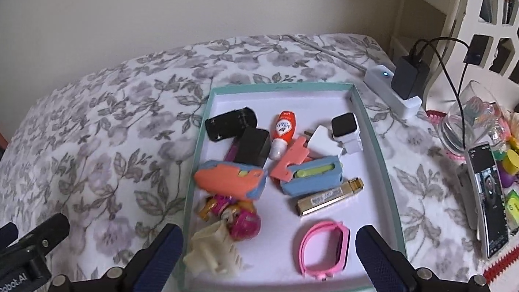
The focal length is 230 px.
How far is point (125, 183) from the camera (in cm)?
28.8
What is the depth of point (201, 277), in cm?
21.4
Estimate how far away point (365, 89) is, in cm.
36.7
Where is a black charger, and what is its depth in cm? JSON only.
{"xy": [408, 75], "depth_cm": 27.8}
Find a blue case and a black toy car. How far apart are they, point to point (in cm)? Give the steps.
Blue case: pixel (311, 179), depth ≈ 23.7 cm
Black toy car: pixel (230, 123), depth ≈ 29.4 cm
Gap across the image ≈ 11.9 cm
Depth gap = 29.4 - 23.7 = 5.7 cm
Straight-line distance = sqrt(gap across the image^2 + depth gap^2) = sqrt(11.9^2 + 5.7^2) = 13.2 cm
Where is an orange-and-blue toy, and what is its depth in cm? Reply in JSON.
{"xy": [231, 180], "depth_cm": 22.0}
